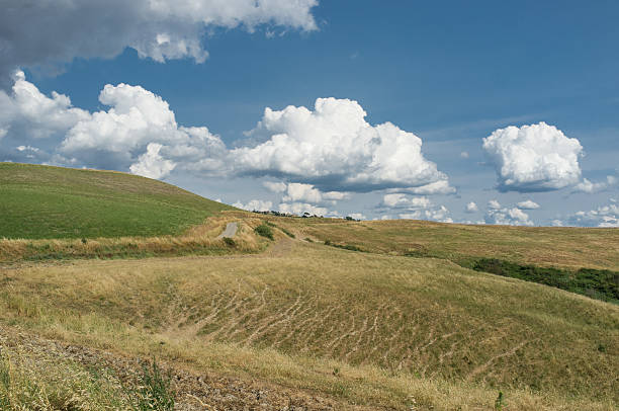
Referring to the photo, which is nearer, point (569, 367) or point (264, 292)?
point (569, 367)

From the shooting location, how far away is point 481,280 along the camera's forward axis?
2931 cm

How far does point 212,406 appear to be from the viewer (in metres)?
6.86

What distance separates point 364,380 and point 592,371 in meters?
13.4

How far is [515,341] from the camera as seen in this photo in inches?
727

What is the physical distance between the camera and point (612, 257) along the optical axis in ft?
231

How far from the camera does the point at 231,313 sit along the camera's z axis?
19969 mm

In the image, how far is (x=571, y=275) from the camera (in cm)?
4822

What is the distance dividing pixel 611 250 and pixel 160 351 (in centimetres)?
10247

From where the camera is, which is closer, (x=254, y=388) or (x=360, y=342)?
(x=254, y=388)

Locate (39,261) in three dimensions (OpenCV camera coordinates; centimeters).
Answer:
(-2182, 454, 2706)

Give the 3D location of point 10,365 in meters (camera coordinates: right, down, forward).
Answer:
(-5.12, 2.75, 5.73)

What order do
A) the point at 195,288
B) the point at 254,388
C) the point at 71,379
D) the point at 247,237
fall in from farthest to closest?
the point at 247,237 → the point at 195,288 → the point at 254,388 → the point at 71,379

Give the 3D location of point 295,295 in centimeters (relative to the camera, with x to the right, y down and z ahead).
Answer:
(-97, 635, 2370)

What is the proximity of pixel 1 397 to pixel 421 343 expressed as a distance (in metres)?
17.1

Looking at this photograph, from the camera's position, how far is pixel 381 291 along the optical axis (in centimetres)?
2520

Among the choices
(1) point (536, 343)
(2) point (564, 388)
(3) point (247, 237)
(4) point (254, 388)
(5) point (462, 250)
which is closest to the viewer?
(4) point (254, 388)

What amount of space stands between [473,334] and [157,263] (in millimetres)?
24567

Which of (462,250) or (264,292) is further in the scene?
(462,250)

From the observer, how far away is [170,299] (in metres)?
21.1

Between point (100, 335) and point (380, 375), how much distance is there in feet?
33.0

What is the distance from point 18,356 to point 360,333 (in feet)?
49.0

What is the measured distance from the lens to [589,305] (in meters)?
24.5
